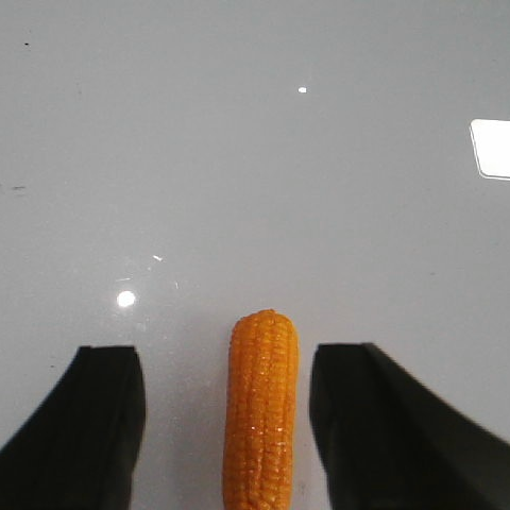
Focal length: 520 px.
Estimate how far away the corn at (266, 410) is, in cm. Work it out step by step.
Real span ~ 3.9 cm
Edge pixels: (227, 409), (294, 412)
Span in the image = sqrt((294 - 227)**2 + (412 - 409)**2) = 67 px
Depth = focal length * real span / span in the image = 520 * 3.9 / 67 = 30.3 cm
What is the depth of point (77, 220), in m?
0.436
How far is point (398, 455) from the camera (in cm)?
8.0
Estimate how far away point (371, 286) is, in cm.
39.2
